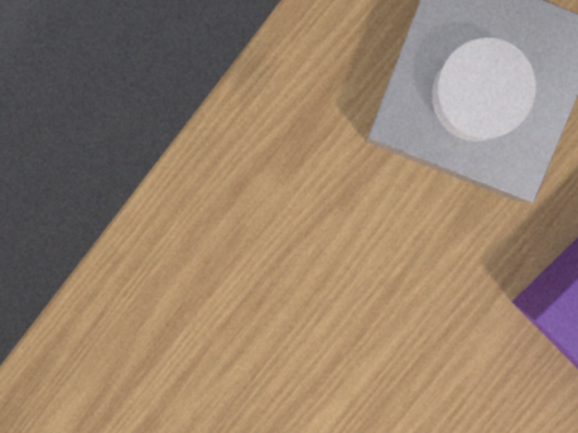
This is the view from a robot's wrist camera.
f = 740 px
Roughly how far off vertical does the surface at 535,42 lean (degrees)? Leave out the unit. 90
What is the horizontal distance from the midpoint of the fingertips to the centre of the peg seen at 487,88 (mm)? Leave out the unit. 120
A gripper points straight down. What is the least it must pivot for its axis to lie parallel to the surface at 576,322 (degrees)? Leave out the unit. 90
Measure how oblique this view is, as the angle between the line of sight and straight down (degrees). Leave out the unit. 6
